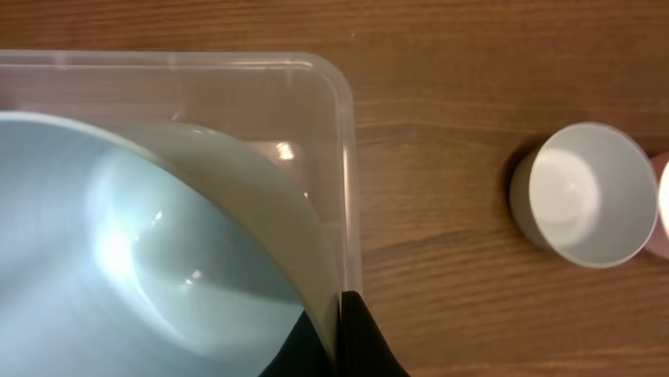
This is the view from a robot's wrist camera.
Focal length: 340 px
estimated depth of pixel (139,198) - 13 cm.
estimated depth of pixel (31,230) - 11 cm.
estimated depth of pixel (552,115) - 34 cm.
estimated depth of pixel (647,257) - 34 cm.
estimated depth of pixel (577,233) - 33 cm.
